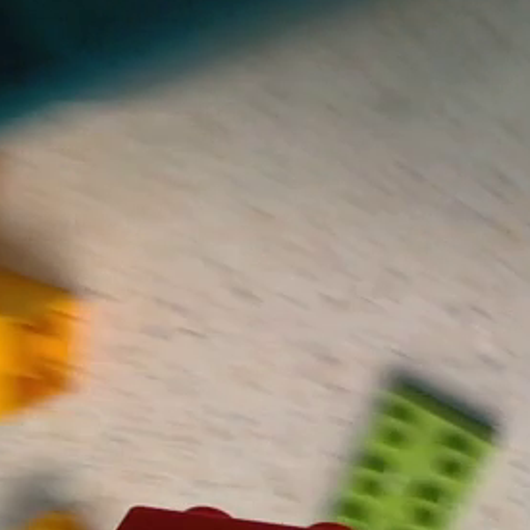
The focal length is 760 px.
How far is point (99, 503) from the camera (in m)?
0.25
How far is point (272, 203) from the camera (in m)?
0.20
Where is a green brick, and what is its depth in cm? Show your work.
Location: (426, 450)
Opposite edges: (362, 447), (467, 495)
Apparent size = sqrt((467 - 362)^2 + (495 - 447)^2) = 115 px
Real size ≈ 3.0 cm
Depth = focal length * real size / apparent size = 760 * 3.0 / 115 = 19.8 cm
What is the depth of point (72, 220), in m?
0.22
